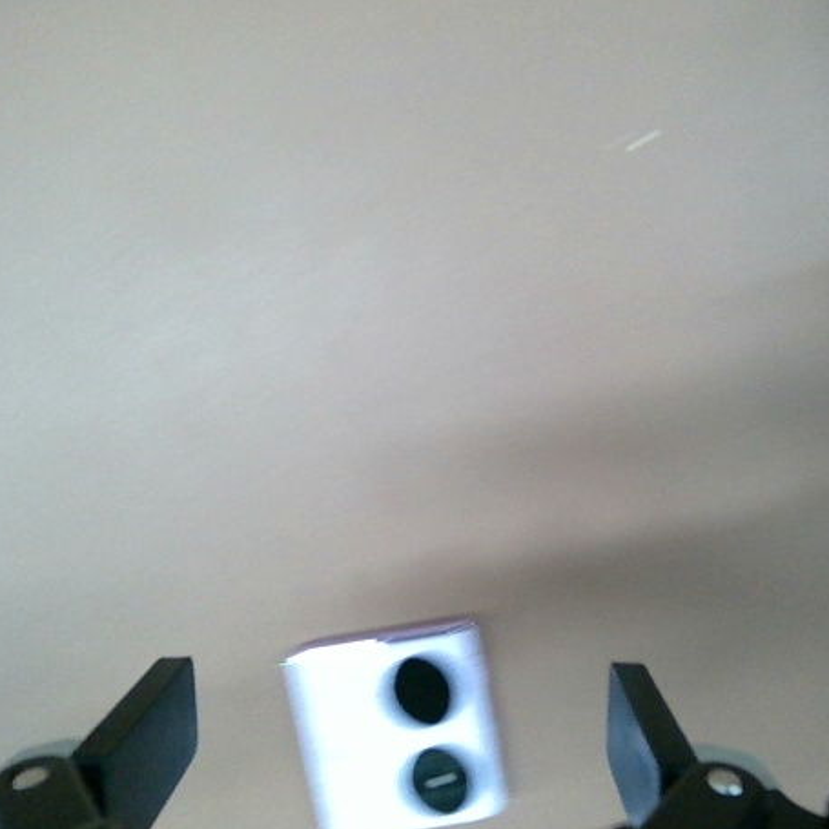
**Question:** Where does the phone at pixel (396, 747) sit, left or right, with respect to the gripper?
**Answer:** Left.

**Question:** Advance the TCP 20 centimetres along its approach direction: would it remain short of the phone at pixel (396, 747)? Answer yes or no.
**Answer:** No.

